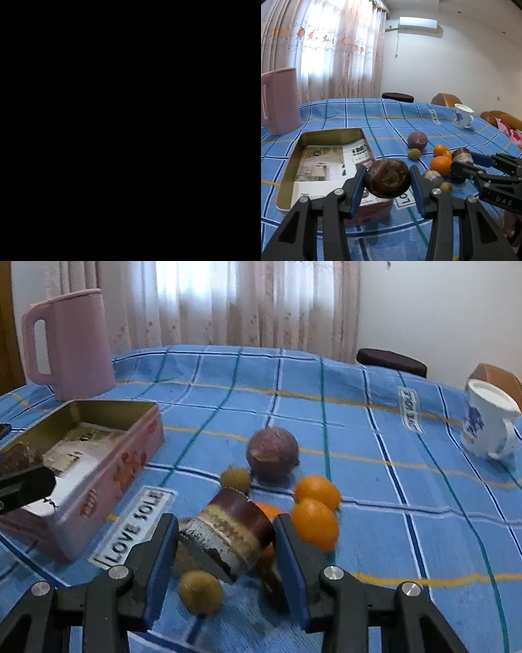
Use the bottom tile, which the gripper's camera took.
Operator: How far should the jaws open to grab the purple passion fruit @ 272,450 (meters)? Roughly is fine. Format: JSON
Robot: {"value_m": 0.05}
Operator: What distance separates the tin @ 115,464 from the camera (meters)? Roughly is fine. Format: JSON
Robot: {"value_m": 0.23}
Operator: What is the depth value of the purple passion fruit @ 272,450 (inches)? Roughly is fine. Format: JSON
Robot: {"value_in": 9}
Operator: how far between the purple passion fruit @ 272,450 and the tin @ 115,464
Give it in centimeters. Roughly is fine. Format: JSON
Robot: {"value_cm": 14}
